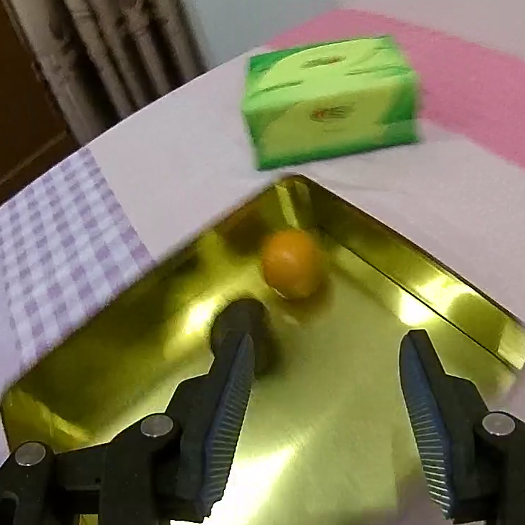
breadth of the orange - 4 centimeters
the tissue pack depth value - 31 centimeters
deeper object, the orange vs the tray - The orange
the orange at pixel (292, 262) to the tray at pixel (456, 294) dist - 9 centimeters
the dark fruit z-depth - 23 centimeters
